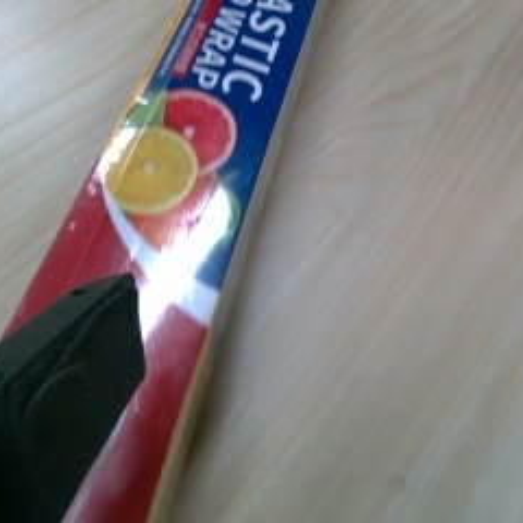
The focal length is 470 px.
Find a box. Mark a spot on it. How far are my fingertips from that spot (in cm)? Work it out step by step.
Where the fingertips would meet: pixel (352, 288), depth ≈ 11.2 cm
Box: pixel (160, 219), depth ≈ 13.8 cm
Forward = object depth - fingertip depth = 13.8 - 11.2 = 2.6 cm
Right of the fingertips ≈ -5.4 cm
Down from the fingertips ≈ -1.9 cm
Distance = sqrt(forward^2 + right^2 + down^2) = sqrt(2.6^2 + (-5.4)^2 + (-1.9)^2) = 6.3 cm
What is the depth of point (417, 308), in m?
0.196
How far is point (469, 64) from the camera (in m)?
0.265
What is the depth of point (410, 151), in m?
0.232
